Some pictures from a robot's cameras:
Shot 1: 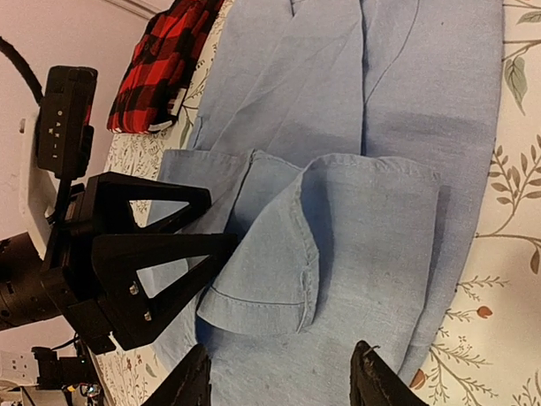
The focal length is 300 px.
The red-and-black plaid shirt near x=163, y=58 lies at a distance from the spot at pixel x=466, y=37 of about 35.9 centimetres.
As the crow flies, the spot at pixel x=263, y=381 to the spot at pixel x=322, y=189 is 12.1 centimetres.
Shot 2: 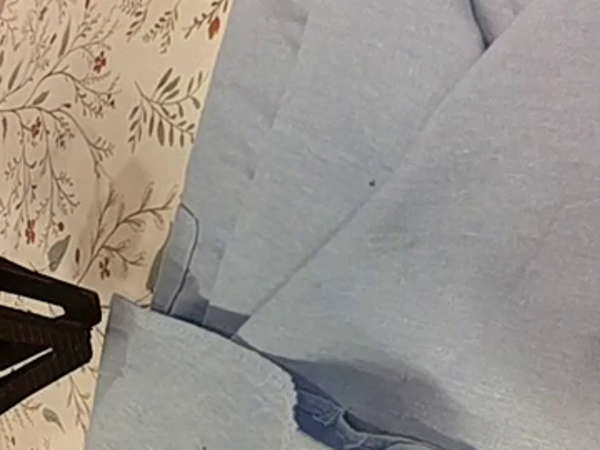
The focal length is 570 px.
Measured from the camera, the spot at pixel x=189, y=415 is 20.3 centimetres away.
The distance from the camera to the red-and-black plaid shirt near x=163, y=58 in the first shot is 35.6 centimetres.
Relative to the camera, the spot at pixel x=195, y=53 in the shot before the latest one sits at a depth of 34.2 centimetres.
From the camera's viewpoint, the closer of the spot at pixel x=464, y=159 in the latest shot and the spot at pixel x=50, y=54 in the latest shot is the spot at pixel x=464, y=159 in the latest shot.
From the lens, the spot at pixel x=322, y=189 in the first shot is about 12.8 centimetres away.
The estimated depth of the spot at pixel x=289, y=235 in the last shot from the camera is 19.0 centimetres.
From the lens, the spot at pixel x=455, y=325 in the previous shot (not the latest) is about 11.3 centimetres away.
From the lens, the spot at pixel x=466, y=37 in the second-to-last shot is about 11.5 centimetres away.
